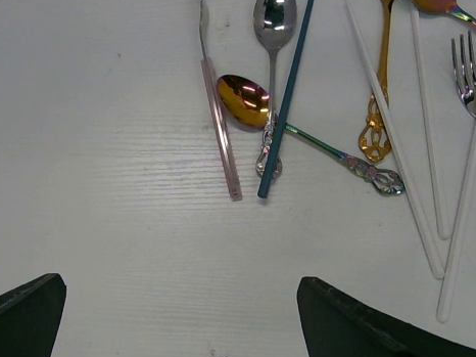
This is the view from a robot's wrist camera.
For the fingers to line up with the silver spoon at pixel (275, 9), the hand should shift 6.7 centimetres to the right.
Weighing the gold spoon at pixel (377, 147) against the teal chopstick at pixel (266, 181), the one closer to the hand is the teal chopstick.
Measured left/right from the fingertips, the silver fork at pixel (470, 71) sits 21.7 centimetres to the right.
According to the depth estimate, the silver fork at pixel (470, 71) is 30.4 centimetres from the camera.
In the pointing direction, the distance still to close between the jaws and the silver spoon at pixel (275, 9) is 25.5 centimetres.
